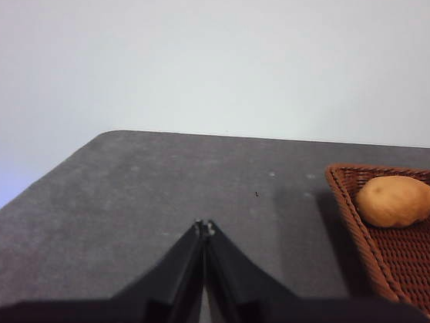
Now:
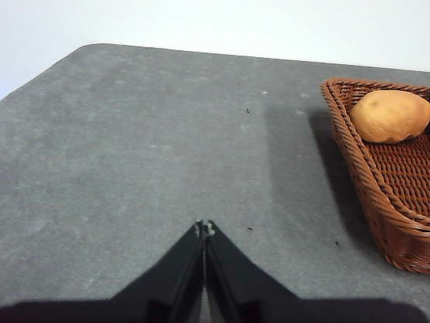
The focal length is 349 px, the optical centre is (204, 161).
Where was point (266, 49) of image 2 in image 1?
[272, 131]
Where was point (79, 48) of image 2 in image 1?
[99, 135]
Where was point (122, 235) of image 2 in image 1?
out of view
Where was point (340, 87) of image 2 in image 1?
[343, 172]
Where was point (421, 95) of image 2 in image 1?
[423, 178]
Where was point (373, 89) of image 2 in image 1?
[376, 173]
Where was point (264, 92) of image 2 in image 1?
[272, 175]
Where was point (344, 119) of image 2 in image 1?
[349, 207]
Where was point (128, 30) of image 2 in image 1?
[143, 118]
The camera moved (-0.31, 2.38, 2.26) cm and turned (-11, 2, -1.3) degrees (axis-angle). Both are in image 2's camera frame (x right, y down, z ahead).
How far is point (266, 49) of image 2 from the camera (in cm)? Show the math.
Same point in image 1: (272, 131)
Lens distortion: small
Without the rotation = (272, 131) rotated by (11, -2, 1.3) degrees = (263, 63)
Parallax in y = 63 − 49 = 14 px
Pixels from centre = 63 − 161 = -98 px
Depth = (focal length × move down − pixels from centre × move ahead) / parallax = (349 × 2.38 − (-98) × 2.26) / 14 = (830.62 − (-221.48)) / 14 = 1052.1 / 14 = 75.1 cm
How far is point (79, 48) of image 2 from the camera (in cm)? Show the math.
Same point in image 1: (99, 135)
Lens distortion: small
Without the rotation = (99, 135) rotated by (11, -2, 1.3) degrees = (83, 62)
Parallax in y = 62 − 48 = 14 px
Pixels from centre = 62 − 161 = -99 px
Depth = (focal length × move down − pixels from centre × move ahead) / parallax = (349 × 2.38 − (-99) × 2.26) / 14 = (830.62 − (-223.74)) / 14 = 1054.36 / 14 = 75.3 cm
